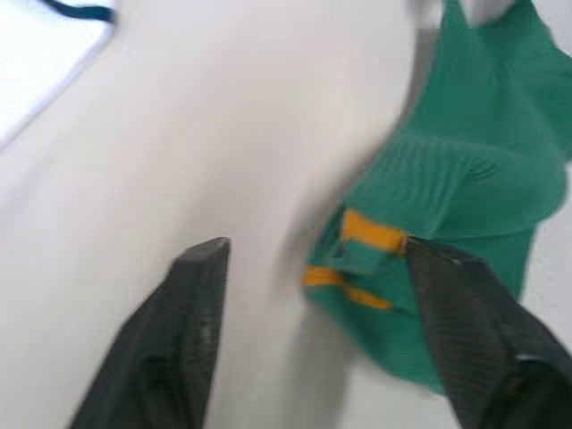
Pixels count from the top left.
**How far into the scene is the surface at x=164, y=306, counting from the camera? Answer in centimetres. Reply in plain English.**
6.4 centimeters, roughly.

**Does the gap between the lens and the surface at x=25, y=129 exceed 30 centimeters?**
No

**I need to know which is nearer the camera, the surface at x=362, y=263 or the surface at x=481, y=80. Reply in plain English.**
The surface at x=362, y=263 is closer to the camera.

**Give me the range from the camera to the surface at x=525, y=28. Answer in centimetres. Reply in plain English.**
Its depth is about 17.2 centimeters.

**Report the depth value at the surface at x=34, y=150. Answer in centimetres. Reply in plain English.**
The depth is 15.3 centimeters.

